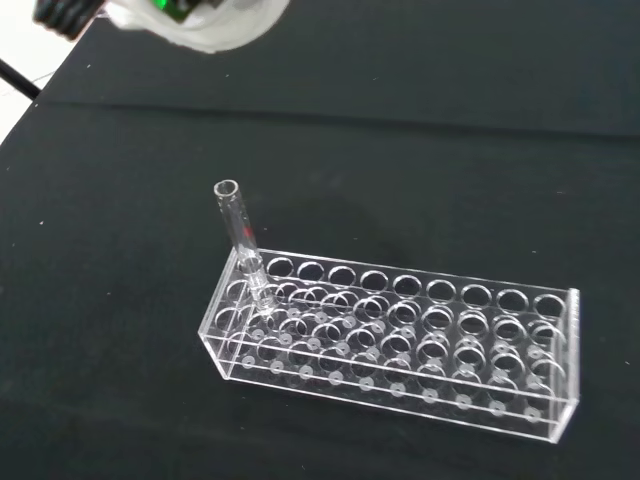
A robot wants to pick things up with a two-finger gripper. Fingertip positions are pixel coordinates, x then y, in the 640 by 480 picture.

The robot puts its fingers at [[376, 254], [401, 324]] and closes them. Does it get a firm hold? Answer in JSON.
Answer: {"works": true}

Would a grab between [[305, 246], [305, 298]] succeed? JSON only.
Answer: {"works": false, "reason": "slips"}

